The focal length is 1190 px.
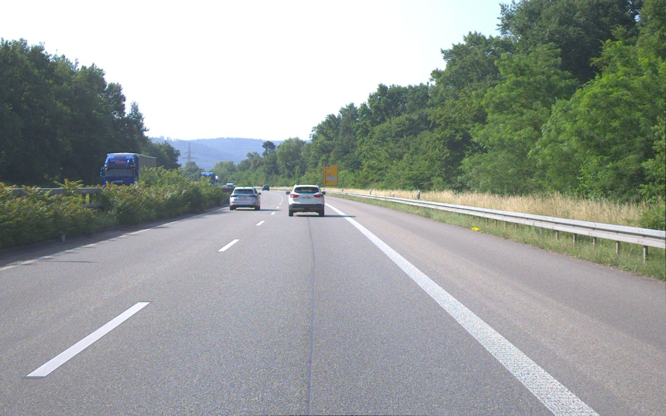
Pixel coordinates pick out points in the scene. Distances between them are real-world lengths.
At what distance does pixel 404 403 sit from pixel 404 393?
473mm

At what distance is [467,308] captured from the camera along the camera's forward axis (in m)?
15.1

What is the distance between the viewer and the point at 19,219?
2595 cm

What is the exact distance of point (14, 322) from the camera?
13.1m

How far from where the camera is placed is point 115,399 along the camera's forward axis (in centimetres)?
857

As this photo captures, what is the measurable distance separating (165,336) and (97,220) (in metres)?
22.8

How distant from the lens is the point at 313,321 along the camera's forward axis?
43.8 feet

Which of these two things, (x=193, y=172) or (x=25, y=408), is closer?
(x=25, y=408)

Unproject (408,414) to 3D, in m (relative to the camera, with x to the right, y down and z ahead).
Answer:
(0.53, 1.42, 8.04)

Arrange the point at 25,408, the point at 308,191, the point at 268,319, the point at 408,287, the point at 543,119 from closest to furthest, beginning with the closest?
1. the point at 25,408
2. the point at 268,319
3. the point at 408,287
4. the point at 308,191
5. the point at 543,119

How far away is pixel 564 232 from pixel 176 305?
17499 mm

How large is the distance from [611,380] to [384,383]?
1847mm

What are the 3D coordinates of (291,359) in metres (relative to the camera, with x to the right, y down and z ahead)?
(-0.34, 1.35, 10.42)

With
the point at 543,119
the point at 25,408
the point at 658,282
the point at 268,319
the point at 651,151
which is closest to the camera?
the point at 25,408

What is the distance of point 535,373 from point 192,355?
3068 mm

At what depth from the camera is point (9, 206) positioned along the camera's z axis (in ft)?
85.2

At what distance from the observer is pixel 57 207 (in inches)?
1188

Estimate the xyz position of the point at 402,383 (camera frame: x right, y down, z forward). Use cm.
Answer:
(56, 140, 930)

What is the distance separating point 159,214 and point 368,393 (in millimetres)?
39342

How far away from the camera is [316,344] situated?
37.6 ft

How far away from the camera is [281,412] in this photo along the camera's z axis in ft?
26.4

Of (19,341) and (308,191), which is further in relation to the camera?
(308,191)

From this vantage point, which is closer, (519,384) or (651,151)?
(519,384)
